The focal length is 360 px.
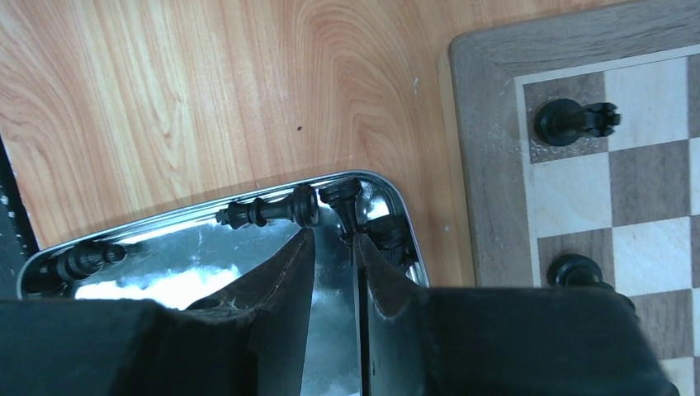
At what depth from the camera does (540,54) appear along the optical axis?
13.2cm

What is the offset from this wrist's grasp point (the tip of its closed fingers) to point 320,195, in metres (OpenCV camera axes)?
(-0.006, -0.018, 0.014)

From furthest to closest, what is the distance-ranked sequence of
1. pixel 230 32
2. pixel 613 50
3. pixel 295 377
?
pixel 230 32
pixel 613 50
pixel 295 377

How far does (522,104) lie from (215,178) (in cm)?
13.7

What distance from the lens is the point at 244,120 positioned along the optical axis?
0.165 metres

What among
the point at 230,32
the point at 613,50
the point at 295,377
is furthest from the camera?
the point at 230,32

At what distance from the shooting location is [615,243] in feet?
0.466

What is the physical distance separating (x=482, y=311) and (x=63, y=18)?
0.694 feet

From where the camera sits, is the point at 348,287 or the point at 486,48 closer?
the point at 486,48

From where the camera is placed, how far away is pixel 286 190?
0.168 metres

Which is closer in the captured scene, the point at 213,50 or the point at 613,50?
the point at 613,50

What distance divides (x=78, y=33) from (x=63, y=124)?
0.141 ft

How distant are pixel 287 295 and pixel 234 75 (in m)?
0.114

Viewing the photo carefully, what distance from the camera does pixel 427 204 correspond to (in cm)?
16.8

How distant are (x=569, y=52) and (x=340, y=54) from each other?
91 millimetres

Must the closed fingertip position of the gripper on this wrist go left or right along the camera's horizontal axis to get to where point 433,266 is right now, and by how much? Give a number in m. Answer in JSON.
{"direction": "right", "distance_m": 0.048}

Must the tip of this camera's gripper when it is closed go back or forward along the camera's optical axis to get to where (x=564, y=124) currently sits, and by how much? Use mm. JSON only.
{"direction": "back", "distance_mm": 24}

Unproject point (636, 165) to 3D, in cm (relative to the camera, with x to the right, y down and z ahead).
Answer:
(11.3, -1.2, 13.7)

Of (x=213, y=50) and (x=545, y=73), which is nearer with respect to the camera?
(x=545, y=73)

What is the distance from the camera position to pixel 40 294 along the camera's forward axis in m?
0.171

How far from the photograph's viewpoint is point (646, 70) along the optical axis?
0.131m

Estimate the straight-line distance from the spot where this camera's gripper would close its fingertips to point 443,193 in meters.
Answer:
0.058

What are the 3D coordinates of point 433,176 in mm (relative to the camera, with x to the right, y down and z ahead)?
(41, -9, 166)

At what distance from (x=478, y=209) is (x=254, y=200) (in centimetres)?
9.8

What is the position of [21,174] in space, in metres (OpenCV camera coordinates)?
(-0.159, -0.011, 0.172)

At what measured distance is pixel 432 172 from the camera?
0.165m

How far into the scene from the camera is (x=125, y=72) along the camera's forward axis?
16.3cm
